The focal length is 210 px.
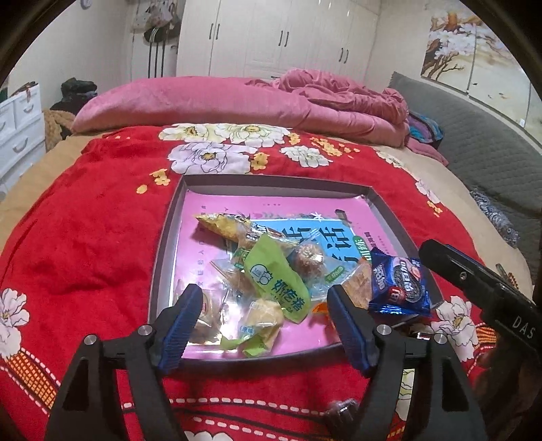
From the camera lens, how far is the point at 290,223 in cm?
26.5

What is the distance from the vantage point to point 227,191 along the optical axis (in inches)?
11.12

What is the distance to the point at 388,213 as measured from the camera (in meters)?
0.285

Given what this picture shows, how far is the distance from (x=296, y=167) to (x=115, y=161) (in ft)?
1.120

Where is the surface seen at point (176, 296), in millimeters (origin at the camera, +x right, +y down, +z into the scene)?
(-82, 58, 171)

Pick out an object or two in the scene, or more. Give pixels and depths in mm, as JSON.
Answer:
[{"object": "shallow tray", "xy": [169, 231], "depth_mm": 202}, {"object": "green wrapper", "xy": [276, 278], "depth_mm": 163}]

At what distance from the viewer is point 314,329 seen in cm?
17.1

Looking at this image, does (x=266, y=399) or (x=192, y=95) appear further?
(x=192, y=95)

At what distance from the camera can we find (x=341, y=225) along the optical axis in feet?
0.919

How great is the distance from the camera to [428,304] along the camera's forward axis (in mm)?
147

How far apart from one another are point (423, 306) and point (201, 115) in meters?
0.592

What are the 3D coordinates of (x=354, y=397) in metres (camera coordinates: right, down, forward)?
(0.075, 0.141, 0.125)

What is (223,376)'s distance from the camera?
12.9 cm

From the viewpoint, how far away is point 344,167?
375 mm

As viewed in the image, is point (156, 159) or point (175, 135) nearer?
point (156, 159)

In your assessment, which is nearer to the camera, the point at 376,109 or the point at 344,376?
the point at 344,376

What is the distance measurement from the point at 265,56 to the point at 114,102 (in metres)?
2.192

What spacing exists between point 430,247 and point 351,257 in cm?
13.3
